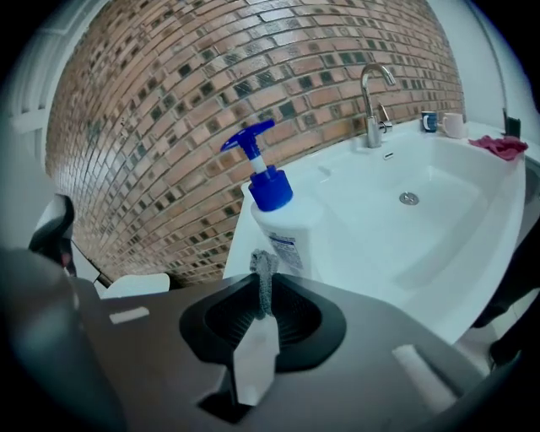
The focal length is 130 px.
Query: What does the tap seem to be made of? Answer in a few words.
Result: Shiny silver metal
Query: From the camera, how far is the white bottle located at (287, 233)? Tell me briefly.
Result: About 0.086 m.
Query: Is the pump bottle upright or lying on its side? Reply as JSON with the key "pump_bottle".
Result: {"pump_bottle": "upright"}
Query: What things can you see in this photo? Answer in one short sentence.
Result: There is a pump bottle, a sink with a tap, two cups, a dark pink cloth and a brick-patterned wall.
